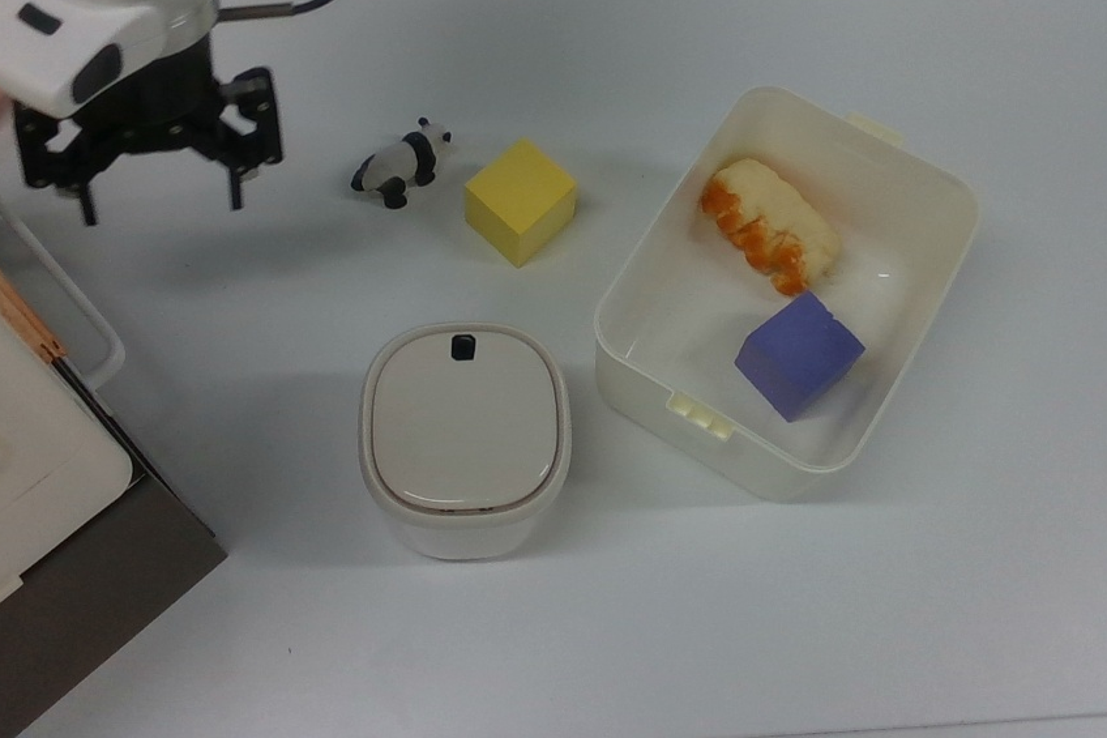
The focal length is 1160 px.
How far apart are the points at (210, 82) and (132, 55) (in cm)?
8.3
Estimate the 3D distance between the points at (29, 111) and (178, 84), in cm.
9.2
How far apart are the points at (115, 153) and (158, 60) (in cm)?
9.3
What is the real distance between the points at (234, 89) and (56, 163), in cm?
11.4
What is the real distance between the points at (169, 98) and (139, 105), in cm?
1.6
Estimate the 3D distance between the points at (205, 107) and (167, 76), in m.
0.063
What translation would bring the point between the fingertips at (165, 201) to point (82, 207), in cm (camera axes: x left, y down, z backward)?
4.2, 0.5, 2.6
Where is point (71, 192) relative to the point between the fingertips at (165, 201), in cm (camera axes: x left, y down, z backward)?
4.3, -0.3, 4.1
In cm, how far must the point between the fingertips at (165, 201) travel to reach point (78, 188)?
6.1
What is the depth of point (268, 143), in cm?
69.7
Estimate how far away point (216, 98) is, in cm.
65.7
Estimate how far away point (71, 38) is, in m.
0.535
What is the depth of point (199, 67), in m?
0.613
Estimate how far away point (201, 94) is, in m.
0.631
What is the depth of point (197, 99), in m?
0.630
